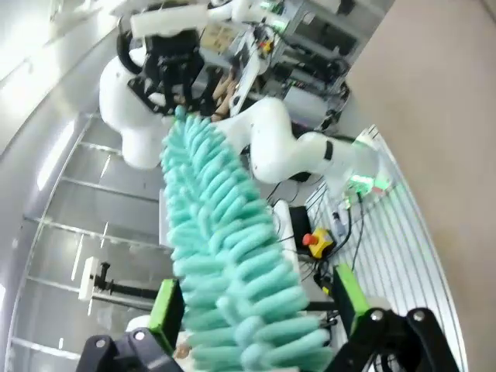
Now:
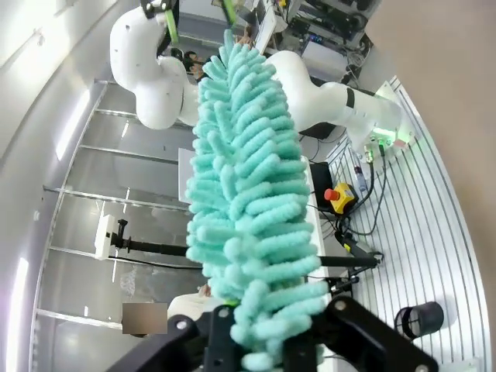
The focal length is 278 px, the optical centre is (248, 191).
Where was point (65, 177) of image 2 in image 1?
[45, 207]
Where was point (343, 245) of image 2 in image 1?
[322, 288]
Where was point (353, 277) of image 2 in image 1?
[331, 319]
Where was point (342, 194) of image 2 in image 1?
[321, 238]
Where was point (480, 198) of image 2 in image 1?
[454, 243]
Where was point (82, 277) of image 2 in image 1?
[58, 310]
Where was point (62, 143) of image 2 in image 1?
[43, 174]
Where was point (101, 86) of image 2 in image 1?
[86, 119]
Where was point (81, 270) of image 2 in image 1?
[58, 303]
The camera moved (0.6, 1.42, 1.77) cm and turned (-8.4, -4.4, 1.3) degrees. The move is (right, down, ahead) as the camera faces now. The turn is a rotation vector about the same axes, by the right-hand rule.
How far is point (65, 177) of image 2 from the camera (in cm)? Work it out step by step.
Match in image 1: (45, 207)
Lens distortion: too large to triangulate
Depth by eye ~ 255.9 cm
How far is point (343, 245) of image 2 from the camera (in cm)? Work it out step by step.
Match in image 1: (322, 288)
Lens distortion: too large to triangulate
Depth by eye ~ 88.2 cm
